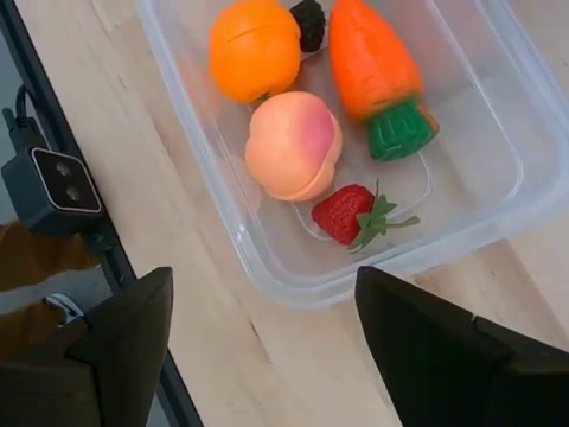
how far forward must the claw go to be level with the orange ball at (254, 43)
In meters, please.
0.119

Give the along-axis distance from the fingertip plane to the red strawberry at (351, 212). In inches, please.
3.5

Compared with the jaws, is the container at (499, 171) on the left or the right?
right

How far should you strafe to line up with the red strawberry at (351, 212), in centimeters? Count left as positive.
-4.9

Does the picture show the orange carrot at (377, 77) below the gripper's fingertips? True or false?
false

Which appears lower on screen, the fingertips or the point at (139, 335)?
the point at (139, 335)

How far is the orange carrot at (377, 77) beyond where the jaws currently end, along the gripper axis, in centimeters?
10.6

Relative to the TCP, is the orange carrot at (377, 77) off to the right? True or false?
true

